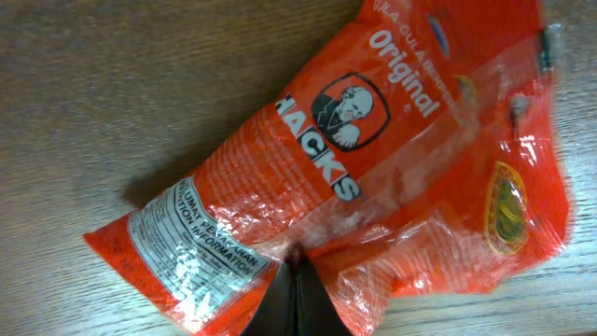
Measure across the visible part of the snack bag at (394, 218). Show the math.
True size: about 8.7 cm
Edges: (286, 89), (455, 291)
Apparent size = sqrt((455 - 286)^2 + (291 - 89)^2) = 263 px
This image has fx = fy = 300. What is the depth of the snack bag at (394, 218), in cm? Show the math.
Depth = focal length * true size / apparent size = 300 * 8.7 / 263 = 9.9 cm
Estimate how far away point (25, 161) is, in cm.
12.2
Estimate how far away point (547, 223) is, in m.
0.096
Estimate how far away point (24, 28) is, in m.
0.104
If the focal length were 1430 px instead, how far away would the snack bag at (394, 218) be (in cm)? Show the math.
Depth = focal length * true size / apparent size = 1430 * 8.7 / 263 = 47.3 cm
